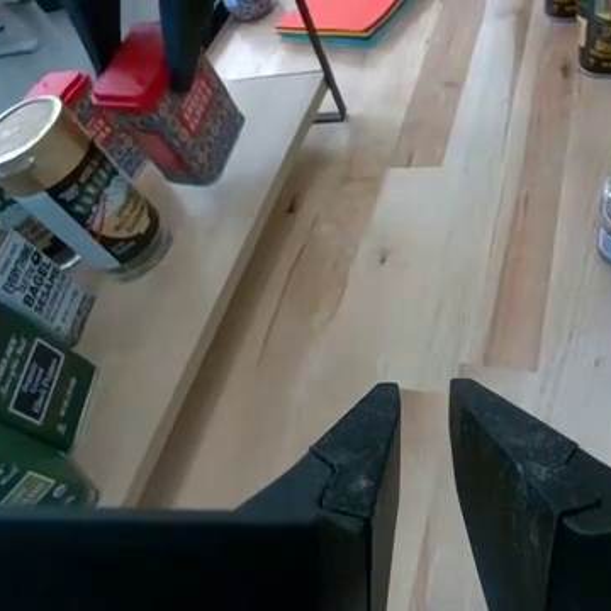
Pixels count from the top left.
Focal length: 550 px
Seen from the camera, the tan-lidded jar at (x=36, y=153) lies at a depth of 0.29 meters.
Edge to edge, the tan-lidded jar at (x=36, y=153) spans 0.05 meters.
The camera is separated from the pale wooden board at (x=156, y=313) by 0.35 meters.
